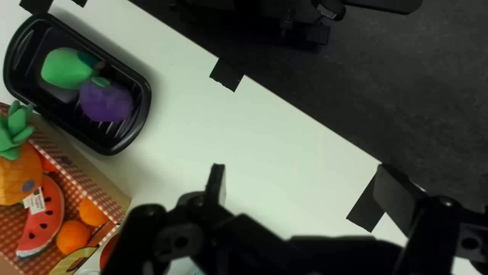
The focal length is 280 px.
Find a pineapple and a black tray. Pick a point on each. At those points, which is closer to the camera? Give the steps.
Pineapple: pixel (21, 170), depth ≈ 39.9 cm
Black tray: pixel (43, 34), depth ≈ 47.5 cm
Comparison: 39.9 < 47.5
Closer to the camera: pineapple
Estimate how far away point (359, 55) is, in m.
1.202
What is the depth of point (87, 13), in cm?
47.2
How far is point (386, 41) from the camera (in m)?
1.184
